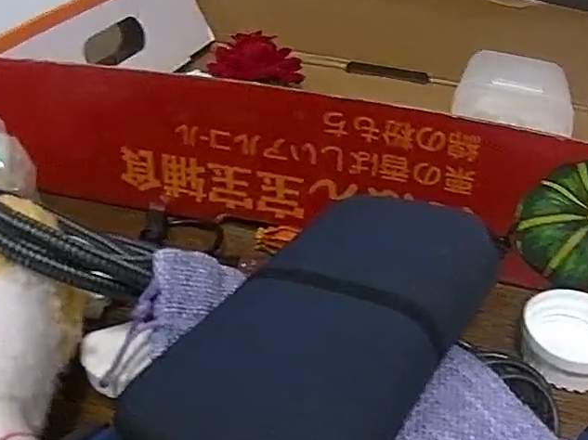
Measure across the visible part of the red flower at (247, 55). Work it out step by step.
Actual size ~ 5.5 cm
Edges: (214, 52), (300, 61)
Apparent size = sqrt((300 - 214)**2 + (61 - 52)**2) = 86 px
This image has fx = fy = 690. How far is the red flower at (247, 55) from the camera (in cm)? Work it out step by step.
Depth = focal length * actual size / apparent size = 690 * 5.5 / 86 = 44.1 cm
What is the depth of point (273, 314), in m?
0.199
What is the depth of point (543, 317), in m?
0.244
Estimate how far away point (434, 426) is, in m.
0.193
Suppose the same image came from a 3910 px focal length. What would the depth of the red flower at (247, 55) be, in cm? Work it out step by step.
Depth = focal length * actual size / apparent size = 3910 * 5.5 / 86 = 250.1 cm
